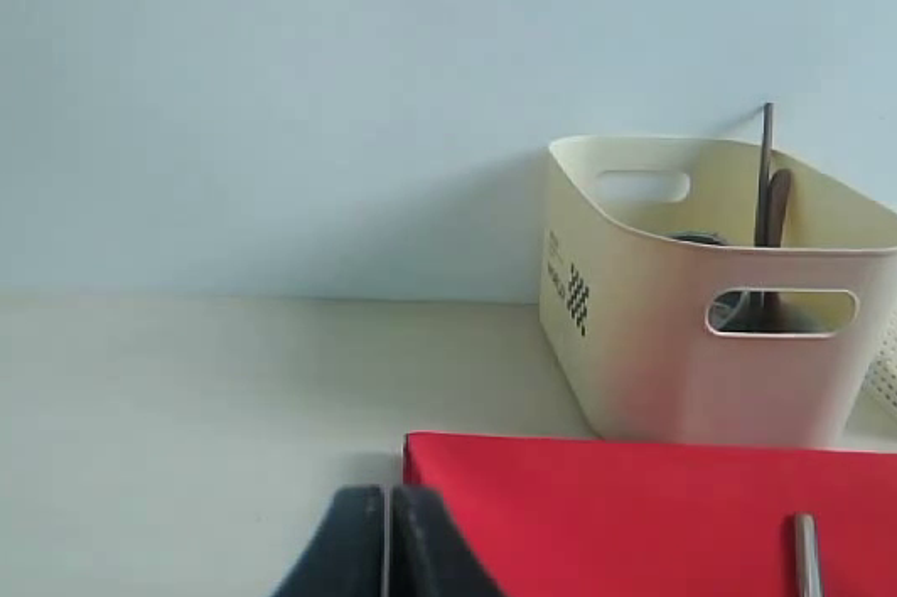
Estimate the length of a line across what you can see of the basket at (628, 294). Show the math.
Real span ≈ 23.5 cm
Edges: (542, 283), (892, 300)
Span in pixels = √((892 − 542)² + (300 − 283)²) = 350 px
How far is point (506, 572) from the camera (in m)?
0.375
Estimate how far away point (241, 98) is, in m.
0.628
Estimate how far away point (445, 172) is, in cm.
65.6
